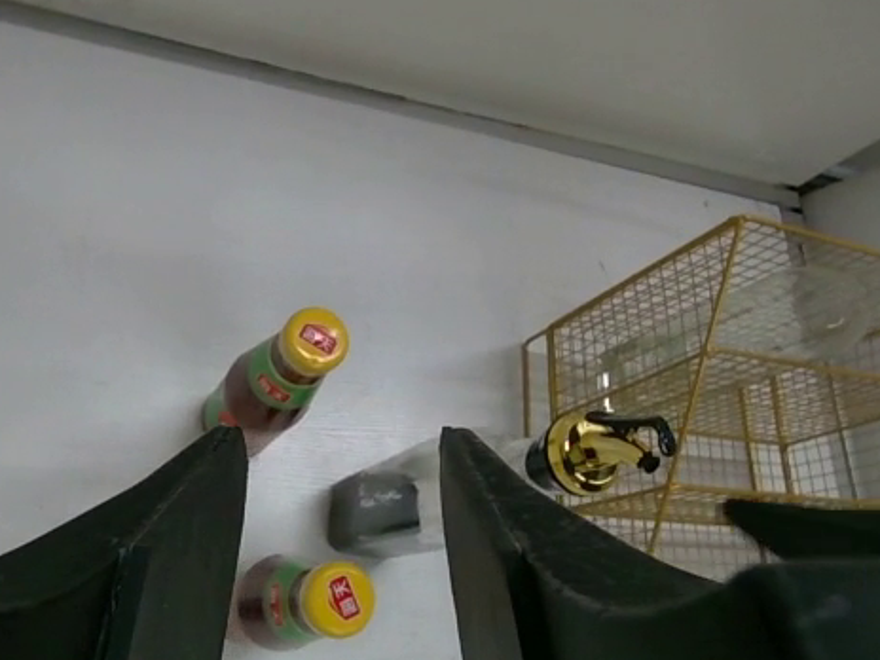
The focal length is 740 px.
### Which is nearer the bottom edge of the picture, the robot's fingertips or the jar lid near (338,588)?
The jar lid near (338,588)

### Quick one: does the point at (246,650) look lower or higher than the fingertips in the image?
Lower

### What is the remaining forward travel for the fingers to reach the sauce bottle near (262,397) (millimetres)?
Approximately 160 mm

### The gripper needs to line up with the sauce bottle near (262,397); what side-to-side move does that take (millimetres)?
Left 53 mm

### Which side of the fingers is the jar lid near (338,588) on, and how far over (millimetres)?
Left 9 mm

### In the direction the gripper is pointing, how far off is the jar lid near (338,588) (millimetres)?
Approximately 48 mm

